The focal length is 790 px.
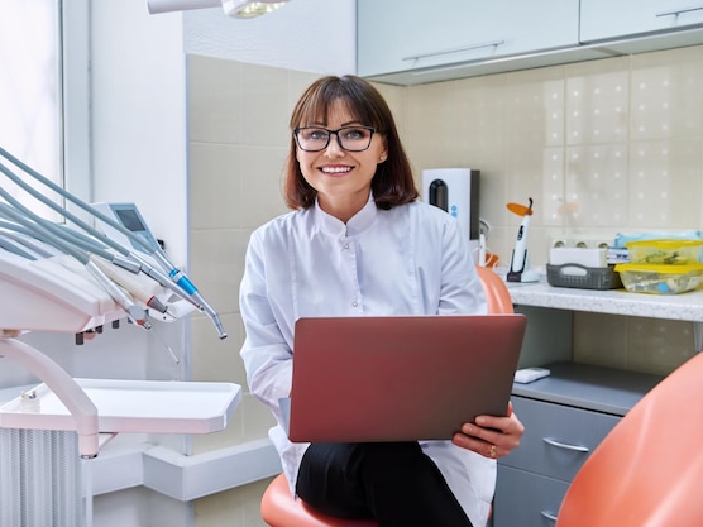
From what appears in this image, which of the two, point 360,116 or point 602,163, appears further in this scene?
point 602,163

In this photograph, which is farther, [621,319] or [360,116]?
[621,319]

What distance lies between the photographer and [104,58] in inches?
98.5

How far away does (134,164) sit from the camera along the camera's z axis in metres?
2.44

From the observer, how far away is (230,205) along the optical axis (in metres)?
2.38

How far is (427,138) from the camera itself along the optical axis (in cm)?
292

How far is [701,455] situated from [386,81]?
2051 millimetres

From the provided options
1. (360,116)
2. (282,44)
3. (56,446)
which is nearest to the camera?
(360,116)

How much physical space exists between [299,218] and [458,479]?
2.14 feet

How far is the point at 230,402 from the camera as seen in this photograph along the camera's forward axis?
44.4 inches

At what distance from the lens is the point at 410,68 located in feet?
8.65

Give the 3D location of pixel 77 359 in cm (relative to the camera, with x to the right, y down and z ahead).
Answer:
(-80, 28, 231)

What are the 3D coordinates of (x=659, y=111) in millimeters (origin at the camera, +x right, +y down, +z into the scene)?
(901, -444, 2330)

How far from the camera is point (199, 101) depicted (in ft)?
7.53

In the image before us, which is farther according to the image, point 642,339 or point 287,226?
point 642,339

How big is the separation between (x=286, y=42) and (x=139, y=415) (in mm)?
1774

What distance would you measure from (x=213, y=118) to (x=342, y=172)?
32.9 inches

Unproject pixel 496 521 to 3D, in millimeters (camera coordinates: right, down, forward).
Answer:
(402, 716, 2203)

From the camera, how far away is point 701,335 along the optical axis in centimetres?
219

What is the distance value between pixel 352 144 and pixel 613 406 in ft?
3.07

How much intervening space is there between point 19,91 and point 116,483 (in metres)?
1.22

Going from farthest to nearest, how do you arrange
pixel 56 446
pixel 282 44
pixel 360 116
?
pixel 282 44
pixel 56 446
pixel 360 116

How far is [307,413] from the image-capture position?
1233 mm
